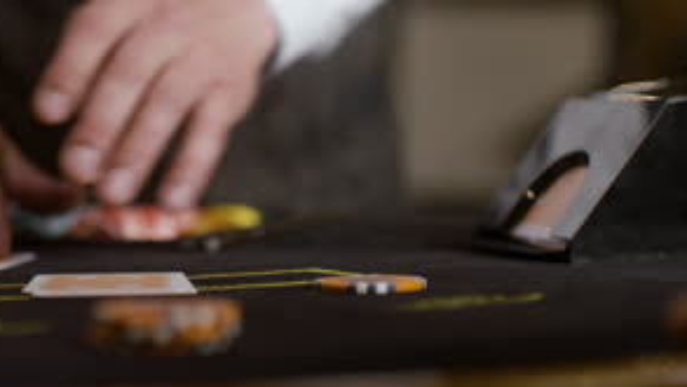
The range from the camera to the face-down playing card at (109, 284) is 66.8 cm.
